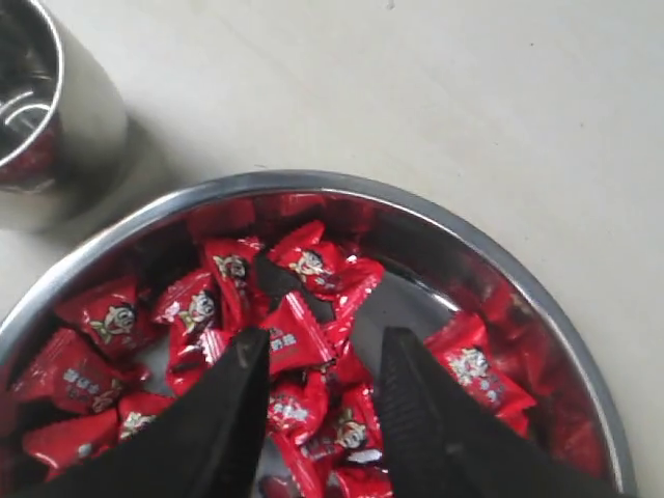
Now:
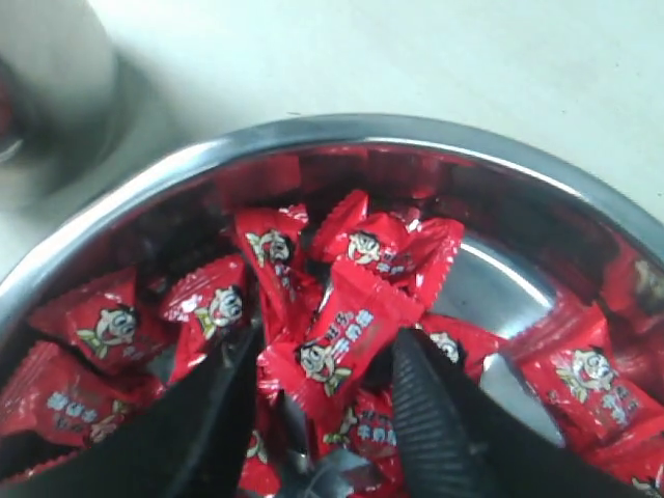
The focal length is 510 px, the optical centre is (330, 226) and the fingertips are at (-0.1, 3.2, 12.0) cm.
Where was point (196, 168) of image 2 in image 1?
[186, 204]
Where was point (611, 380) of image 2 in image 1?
[486, 369]
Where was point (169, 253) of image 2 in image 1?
[156, 269]
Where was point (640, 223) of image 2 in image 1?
[507, 261]
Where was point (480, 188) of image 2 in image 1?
[399, 229]
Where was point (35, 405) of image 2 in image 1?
[54, 377]
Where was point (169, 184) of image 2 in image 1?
[165, 215]
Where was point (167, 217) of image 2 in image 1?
[159, 240]
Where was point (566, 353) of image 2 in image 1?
[456, 350]
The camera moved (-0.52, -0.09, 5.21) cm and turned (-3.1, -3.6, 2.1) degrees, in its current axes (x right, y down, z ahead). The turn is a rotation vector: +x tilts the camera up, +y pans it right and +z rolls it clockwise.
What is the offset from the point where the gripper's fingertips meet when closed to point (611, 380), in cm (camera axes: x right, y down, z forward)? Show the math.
Same point in image 1: (486, 369)
Lens distortion: small
Without the rotation = (486, 369) rotated by (3.1, 3.6, -2.1) degrees = (524, 336)
Parallax in x = 524 - 611 = -87 px
Pixels from centre = 524 - 330 = 194 px
Depth = (focal length · move right - pixels from centre · move ahead) / parallax = (510 · (-0.52) - 194 · 5.21) / (-87) = (-265.2 - 1010.74) / (-87) = -1275.94 / (-87) = 14.7 cm
Right of the camera = (x - centre x) · depth / focal length = (611 - 330) · 14.7 / 510 = 8.1 cm
Down from the camera = (y - centre y) · depth / focal length = (380 - 226) · 14.7 / 510 = 4.4 cm
Offset = (right, down, depth) - fingertips = (8.1, 4.4, 14.7) - (-0.1, 3.2, 12.0) = (8.2, 1.2, 2.7) cm
Would the fingertips close on that exact spot? no
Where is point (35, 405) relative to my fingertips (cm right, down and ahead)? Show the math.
Same point in image 1: (54, 377)
Lens distortion: small
Without the rotation = (54, 377) rotated by (3.1, 3.6, -2.1) degrees = (103, 352)
Parallax in x = 103 - 35 = 68 px
Pixels from centre = 103 - 330 = -227 px
Depth = (focal length · move right - pixels from centre · move ahead) / parallax = (510 · (-0.52) - (-227) · 5.21) / 68 = (-265.2 - (-1182.67)) / 68 = 917.47 / 68 = 13.5 cm
Right of the camera = (x - centre x) · depth / focal length = (35 - 330) · 13.5 / 510 = -7.8 cm
Down from the camera = (y - centre y) · depth / focal length = (405 - 226) · 13.5 / 510 = 4.7 cm
Offset = (right, down, depth) - fingertips = (-7.8, 4.7, 13.5) - (-0.1, 3.2, 12.0) = (-7.7, 1.5, 1.5) cm
Would the fingertips close on that exact spot? no
